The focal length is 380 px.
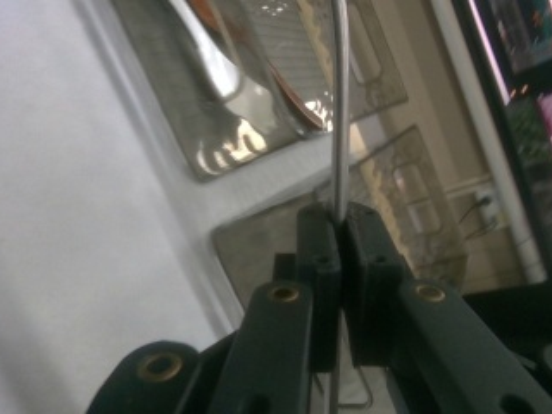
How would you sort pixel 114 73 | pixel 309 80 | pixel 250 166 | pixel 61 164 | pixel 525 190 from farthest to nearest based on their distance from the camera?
pixel 525 190, pixel 309 80, pixel 250 166, pixel 114 73, pixel 61 164

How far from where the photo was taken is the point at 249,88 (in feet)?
0.600

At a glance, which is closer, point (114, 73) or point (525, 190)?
point (114, 73)

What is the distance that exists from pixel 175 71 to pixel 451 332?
0.210 metres

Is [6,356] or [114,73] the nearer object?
[6,356]

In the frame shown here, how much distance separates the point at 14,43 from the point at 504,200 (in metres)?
1.383

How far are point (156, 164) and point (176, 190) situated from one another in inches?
0.69

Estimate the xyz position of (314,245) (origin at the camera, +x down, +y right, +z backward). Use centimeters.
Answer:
(0.9, 0.9, -8.7)

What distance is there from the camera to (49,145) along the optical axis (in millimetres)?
167

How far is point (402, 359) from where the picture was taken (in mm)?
72

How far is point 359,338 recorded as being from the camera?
0.260 feet

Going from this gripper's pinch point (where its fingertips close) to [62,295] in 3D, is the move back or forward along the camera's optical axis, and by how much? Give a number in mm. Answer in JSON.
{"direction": "forward", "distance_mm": 44}

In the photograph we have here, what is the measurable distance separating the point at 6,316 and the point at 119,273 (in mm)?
45

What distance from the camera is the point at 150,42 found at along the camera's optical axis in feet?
0.708

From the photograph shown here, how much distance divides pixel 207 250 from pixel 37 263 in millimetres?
86

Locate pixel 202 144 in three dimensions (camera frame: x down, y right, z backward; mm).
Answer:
(-38, -44, -228)

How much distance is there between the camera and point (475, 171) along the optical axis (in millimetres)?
1254

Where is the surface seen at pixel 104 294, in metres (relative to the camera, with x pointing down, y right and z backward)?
(0.038, -0.074, -0.167)

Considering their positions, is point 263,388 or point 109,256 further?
point 109,256

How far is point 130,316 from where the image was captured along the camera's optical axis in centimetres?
17.3

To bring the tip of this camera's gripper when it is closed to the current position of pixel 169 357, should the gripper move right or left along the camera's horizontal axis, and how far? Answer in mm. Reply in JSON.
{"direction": "left", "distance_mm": 33}

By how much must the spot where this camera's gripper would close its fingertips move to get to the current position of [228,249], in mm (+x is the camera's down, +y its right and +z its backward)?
(15, -43, -103)

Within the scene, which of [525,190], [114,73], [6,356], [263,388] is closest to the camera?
[263,388]

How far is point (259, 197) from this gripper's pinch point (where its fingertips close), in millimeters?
160

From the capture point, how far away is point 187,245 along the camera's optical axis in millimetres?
208

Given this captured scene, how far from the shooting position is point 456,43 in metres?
1.147
